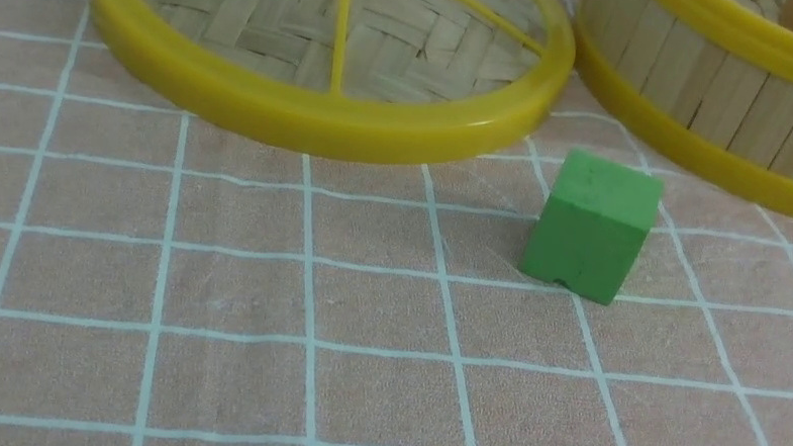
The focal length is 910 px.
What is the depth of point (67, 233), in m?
0.299
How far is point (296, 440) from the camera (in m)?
0.255
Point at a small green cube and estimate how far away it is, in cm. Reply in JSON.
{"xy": [595, 225], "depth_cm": 30.4}
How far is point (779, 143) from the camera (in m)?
0.367
